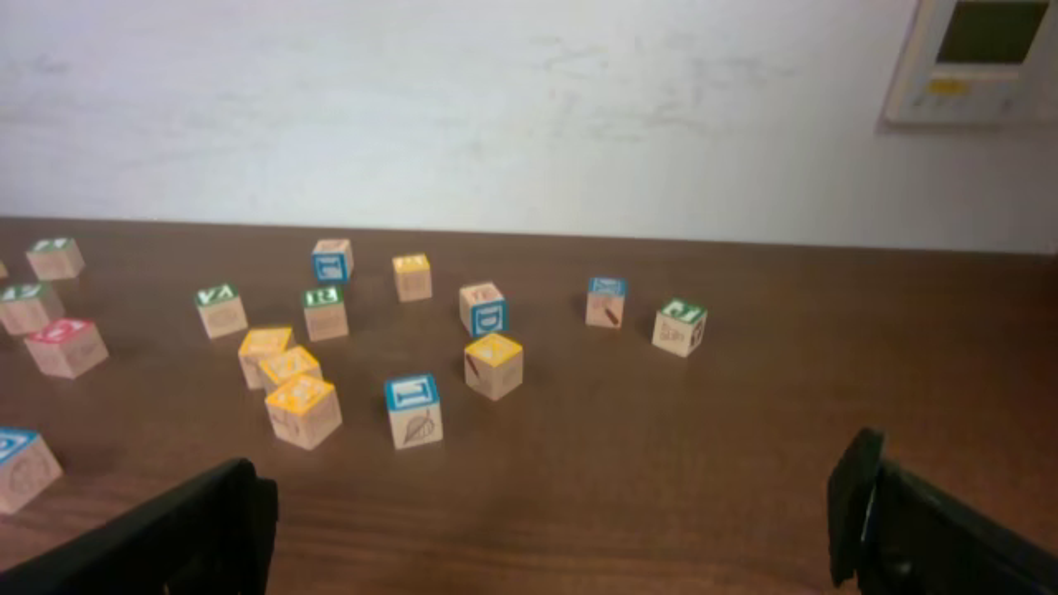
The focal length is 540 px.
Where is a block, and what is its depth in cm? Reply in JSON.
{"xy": [493, 356], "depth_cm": 36.5}
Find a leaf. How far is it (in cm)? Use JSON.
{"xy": [420, 427], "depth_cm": 33.0}
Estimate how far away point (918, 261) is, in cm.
57.8
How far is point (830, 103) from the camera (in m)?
0.535
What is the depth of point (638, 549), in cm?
27.5
